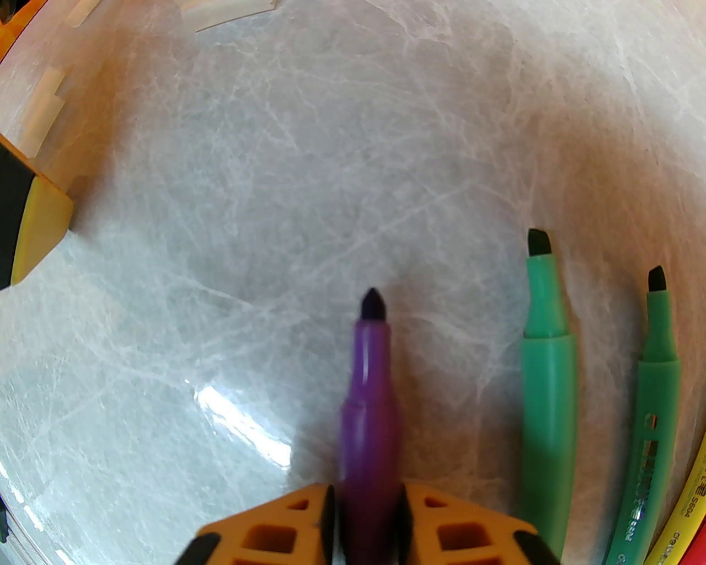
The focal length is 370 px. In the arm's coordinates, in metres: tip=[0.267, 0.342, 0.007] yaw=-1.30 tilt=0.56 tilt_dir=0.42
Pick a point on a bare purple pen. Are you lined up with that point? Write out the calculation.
Bare purple pen: at (369, 398)
Going straight down, the gripper lands at: (363, 487)
Error right in the picture ≈ 0.001 m
Error up in the picture ≈ 0.028 m
Picture right, in the arm's axes = (cos(yaw), sin(yaw)) = (cos(-1.30), sin(-1.30)) = (0.267, -0.964)
Picture up, in the arm's axes = (-sin(yaw), cos(yaw)) = (0.964, 0.267)
Move = error right · picture right + error up · picture up = 0.001 · (0.267, -0.964) + 0.028 · (0.964, 0.267) = (0.027, 0.007) m
New position = tip + move = (0.267, 0.342) + (0.027, 0.007) = (0.294, 0.349) m
Length of the move = √(0.027² + 0.007²) = 0.028 m
Lined up (within 0.02 m)? 0.028 ≥ 0.02, so no
